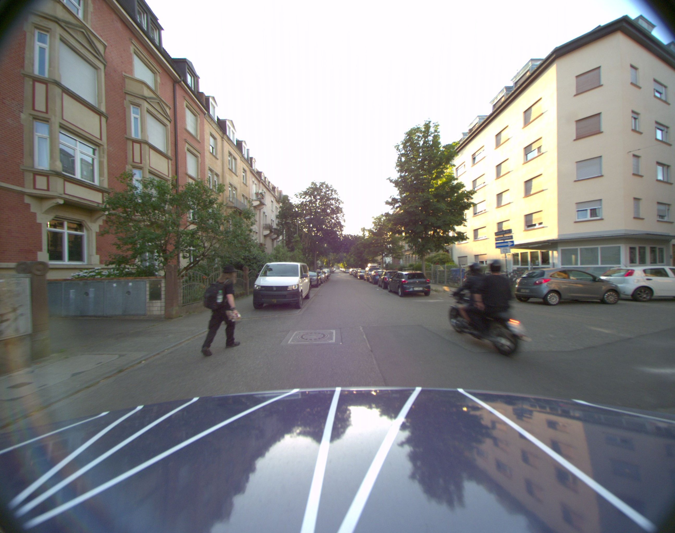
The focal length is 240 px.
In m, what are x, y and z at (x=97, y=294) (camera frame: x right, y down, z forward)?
(-7.65, 0.82, 7.51)

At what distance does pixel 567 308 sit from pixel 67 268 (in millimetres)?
20548

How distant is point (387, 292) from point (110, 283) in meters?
14.1

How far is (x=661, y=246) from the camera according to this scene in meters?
16.4

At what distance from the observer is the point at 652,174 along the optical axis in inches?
630

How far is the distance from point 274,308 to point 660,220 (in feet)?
88.0

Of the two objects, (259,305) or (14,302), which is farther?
(259,305)

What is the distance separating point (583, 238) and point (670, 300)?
5537mm

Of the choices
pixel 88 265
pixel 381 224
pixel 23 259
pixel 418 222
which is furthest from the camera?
pixel 381 224

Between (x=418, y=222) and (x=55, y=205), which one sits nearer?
(x=55, y=205)

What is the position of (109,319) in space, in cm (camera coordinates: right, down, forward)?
(-727, 159, 751)

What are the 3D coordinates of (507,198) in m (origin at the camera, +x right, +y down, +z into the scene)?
(15.48, -6.45, 21.81)

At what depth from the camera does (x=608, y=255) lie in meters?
15.1

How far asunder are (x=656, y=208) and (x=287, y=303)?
84.0 ft

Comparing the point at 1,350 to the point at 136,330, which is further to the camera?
the point at 136,330

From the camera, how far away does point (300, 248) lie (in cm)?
3171

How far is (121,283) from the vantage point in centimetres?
755

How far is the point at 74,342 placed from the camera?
560 cm

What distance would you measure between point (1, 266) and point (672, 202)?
36900 millimetres

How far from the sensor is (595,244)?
1546cm

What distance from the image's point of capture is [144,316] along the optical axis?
7528mm

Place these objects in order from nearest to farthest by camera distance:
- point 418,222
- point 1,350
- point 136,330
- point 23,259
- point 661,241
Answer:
point 1,350, point 136,330, point 23,259, point 418,222, point 661,241

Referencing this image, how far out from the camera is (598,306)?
383 inches
